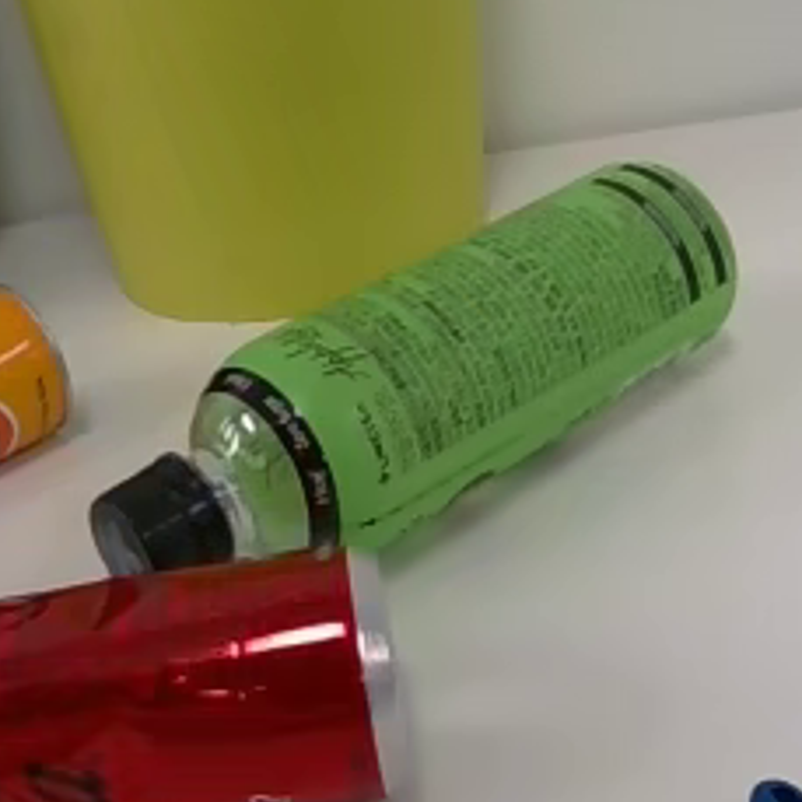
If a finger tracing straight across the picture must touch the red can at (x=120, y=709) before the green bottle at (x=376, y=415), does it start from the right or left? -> Left.
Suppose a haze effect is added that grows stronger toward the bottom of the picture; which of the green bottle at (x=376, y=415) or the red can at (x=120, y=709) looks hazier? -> The red can.
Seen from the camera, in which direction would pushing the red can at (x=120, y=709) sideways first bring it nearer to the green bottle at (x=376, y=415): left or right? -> Right.
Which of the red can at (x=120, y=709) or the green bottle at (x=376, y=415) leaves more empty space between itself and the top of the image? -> The red can.
